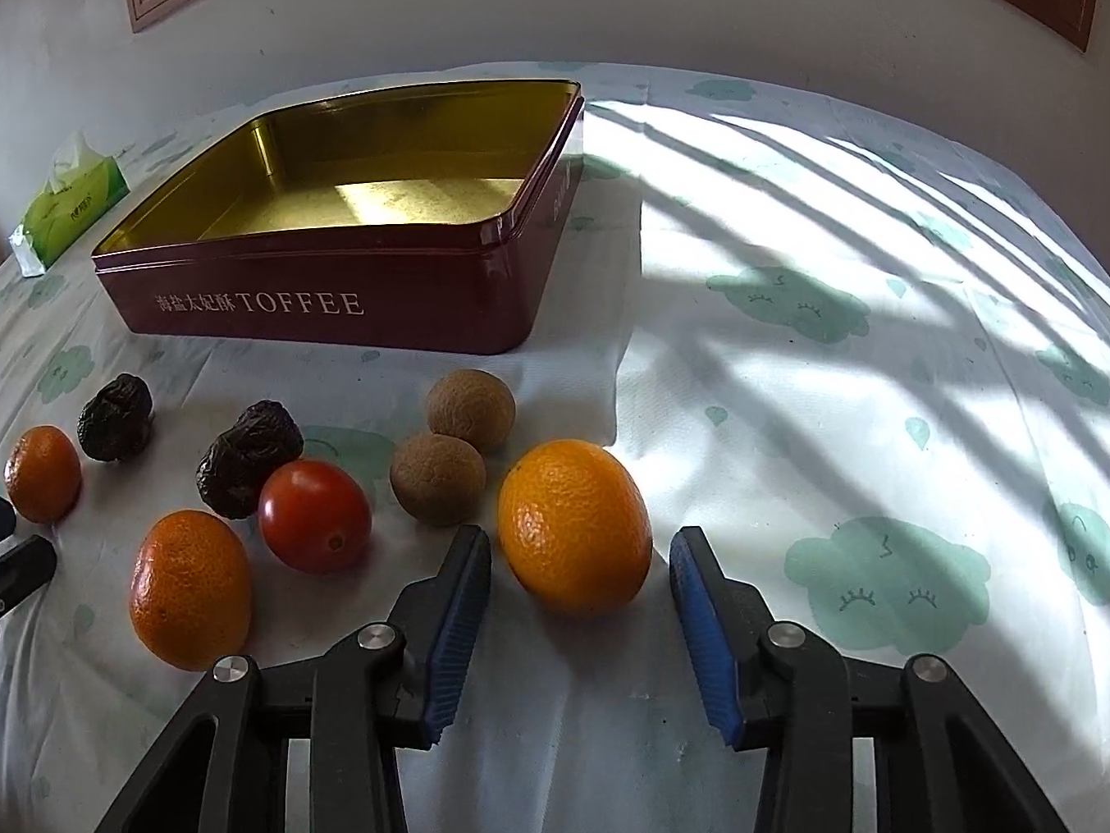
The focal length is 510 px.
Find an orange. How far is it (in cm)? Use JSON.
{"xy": [573, 519], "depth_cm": 10.2}
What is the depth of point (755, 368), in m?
0.17
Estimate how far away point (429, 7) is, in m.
0.48
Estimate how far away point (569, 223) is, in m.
0.23
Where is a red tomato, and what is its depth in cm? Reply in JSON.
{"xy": [314, 519], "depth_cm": 10.7}
